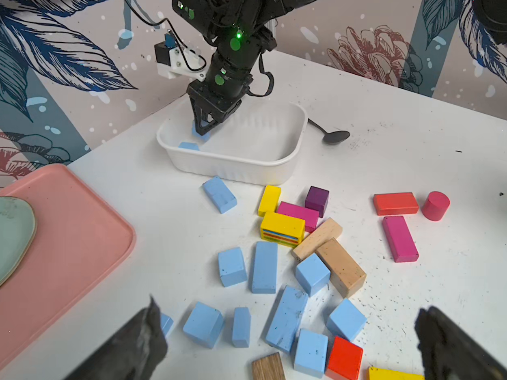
[INFO] the white ribbed plastic tub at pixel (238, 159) horizontal side vs hand: Left.
[INFO] the red block at pixel (344, 364) horizontal side vs hand: Right.
[INFO] the pink tray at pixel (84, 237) horizontal side vs hand: Left.
[INFO] the white ribbed plastic tub approach depth from fingertips: 30.9 centimeters.
